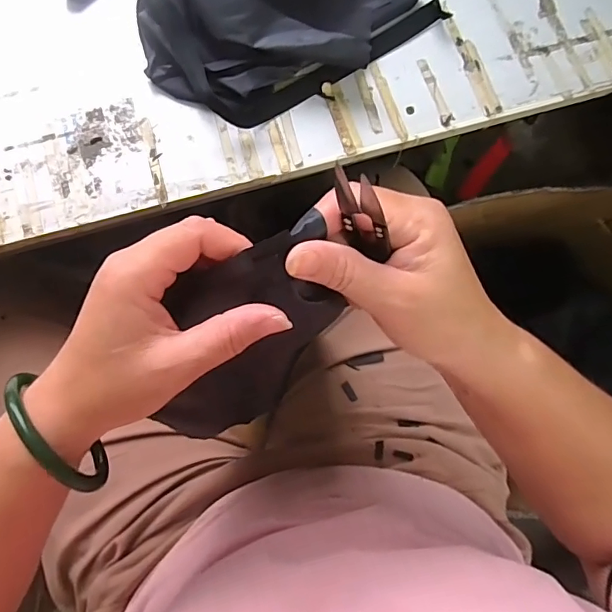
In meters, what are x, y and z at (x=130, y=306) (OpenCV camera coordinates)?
(-0.081, -0.001, 0.212)

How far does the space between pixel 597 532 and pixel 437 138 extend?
315 mm

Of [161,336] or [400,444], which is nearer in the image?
[161,336]

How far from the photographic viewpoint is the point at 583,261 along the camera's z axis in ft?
3.069

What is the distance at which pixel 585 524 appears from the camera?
339mm

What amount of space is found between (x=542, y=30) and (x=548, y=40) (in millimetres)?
12

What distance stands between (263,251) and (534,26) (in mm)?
428

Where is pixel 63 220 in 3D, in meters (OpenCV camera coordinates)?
(-0.219, -0.078, 0.401)

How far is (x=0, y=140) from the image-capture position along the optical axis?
1.295 feet

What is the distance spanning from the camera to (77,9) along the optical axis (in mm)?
415

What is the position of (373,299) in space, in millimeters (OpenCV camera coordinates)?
(29, -6, 240)

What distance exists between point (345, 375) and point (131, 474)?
22.9cm

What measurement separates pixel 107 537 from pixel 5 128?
38.8 centimetres

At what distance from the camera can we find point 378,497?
0.418m

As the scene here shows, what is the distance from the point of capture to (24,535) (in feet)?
0.821

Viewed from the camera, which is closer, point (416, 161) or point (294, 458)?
point (294, 458)

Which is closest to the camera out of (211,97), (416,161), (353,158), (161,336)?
(161,336)

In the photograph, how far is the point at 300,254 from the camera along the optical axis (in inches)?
8.95

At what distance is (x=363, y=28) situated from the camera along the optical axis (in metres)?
0.440

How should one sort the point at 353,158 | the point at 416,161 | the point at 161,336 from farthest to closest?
the point at 416,161 → the point at 353,158 → the point at 161,336

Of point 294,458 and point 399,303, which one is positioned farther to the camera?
point 294,458

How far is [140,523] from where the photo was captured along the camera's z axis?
45.1 centimetres

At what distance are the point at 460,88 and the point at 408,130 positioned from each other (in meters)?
0.068
